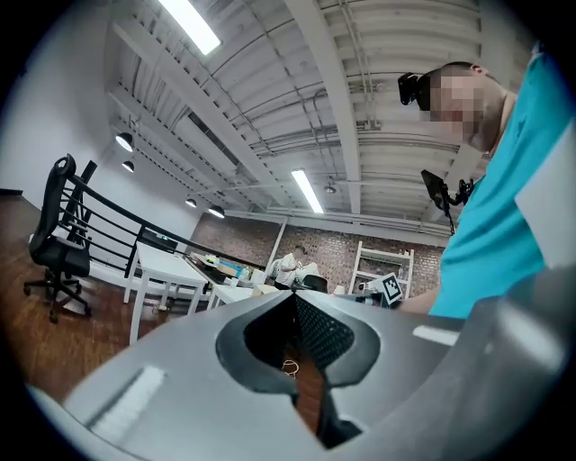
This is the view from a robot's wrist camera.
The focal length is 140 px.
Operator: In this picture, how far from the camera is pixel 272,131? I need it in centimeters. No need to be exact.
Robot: ~197 centimeters
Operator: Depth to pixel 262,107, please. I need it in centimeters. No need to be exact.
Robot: ~164 centimeters
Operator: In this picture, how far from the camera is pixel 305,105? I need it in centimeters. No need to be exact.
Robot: ~151 centimeters
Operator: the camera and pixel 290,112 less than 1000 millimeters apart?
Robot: no
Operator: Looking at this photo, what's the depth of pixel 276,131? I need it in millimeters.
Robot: ~1969 millimeters
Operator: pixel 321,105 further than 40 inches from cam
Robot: yes
